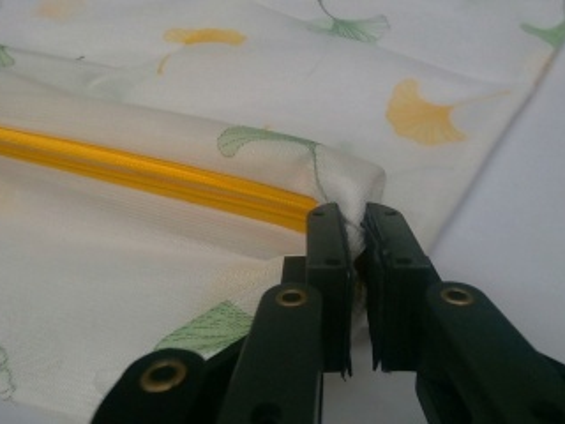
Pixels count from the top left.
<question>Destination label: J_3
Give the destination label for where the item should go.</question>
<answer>J_3</answer>
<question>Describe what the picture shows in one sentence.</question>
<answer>A black robotic gripper pinches the edge of a sheer white leaf-patterned fabric item near the end of its yellow zipper, on a white surface.</answer>
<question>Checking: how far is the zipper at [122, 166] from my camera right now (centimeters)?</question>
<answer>17.2</answer>
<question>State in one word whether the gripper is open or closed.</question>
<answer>Closed</answer>
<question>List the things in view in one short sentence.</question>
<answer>A black gripper, a white fabric item with green and yellow leaf prints, a yellow zipper and a white surface are in view.</answer>
